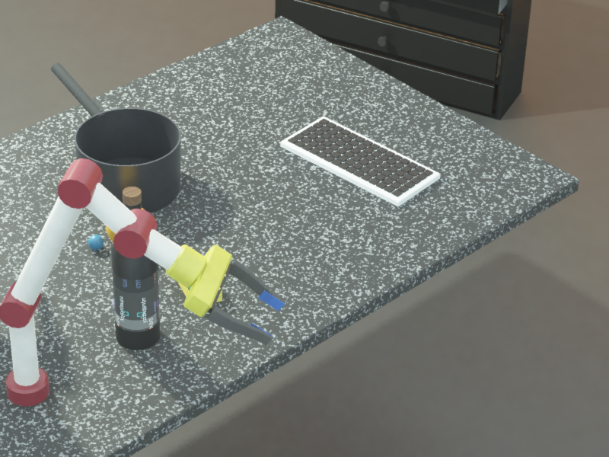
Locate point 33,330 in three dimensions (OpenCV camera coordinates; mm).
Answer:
(-430, 162, 2749)

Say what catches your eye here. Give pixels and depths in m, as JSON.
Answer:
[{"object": "ball", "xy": [95, 242], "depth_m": 3.135}, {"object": "bottle", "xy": [135, 292], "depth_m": 2.857}]

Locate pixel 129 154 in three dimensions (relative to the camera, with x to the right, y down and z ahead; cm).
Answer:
(-34.4, -14.4, 338.9)

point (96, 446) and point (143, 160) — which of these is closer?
point (96, 446)

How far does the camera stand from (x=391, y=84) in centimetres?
364.6

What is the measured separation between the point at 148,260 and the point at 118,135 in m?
0.587

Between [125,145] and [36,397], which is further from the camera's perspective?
[125,145]

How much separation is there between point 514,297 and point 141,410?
1.477 metres

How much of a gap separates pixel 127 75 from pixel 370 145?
1.558 metres

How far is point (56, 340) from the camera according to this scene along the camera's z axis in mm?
2947

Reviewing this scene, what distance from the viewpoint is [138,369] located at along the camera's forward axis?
9.481ft

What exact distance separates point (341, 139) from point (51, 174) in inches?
22.65

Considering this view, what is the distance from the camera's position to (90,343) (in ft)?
9.648

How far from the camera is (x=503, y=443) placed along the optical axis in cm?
366.5

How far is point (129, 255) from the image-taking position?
2587 mm

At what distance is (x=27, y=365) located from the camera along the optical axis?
2.774 meters

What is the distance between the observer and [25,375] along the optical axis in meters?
2.785

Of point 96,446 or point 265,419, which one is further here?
point 265,419
